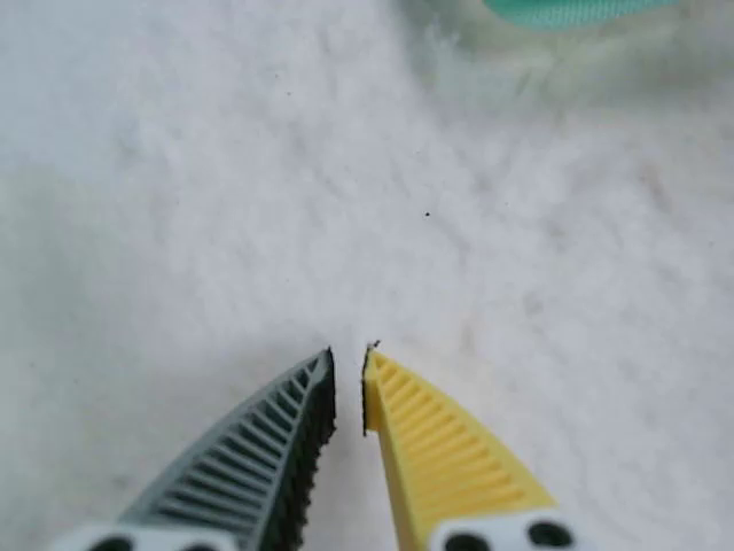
1. Which one is deeper in the image, the spot at (354, 458) or the spot at (302, 389)?
the spot at (354, 458)
2. Roughly how far is the spot at (302, 389) from the spot at (489, 113) in the actual scene? Give it in millimetres.
95 millimeters
3. distance from camera to the spot at (544, 171)? Give it in millimetres.
146 millimeters
4. depth from camera for the spot at (202, 123)
Give it in millimetres.
162 millimeters
